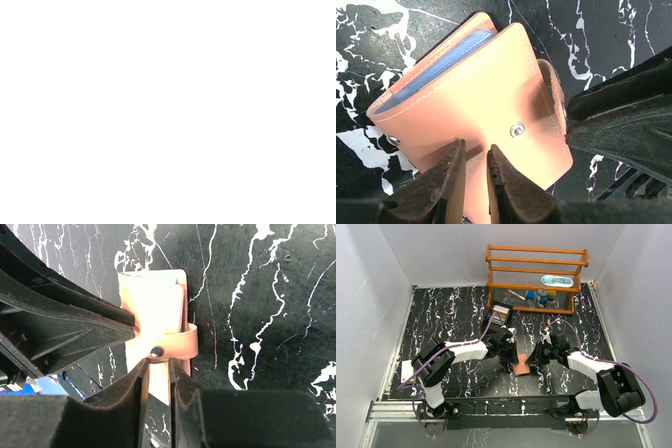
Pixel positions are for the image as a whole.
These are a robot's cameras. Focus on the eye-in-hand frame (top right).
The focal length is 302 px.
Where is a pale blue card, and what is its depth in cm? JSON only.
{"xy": [440, 66], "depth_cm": 13.4}
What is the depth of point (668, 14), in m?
0.234
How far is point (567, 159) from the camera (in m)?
0.188
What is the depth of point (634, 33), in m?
0.219
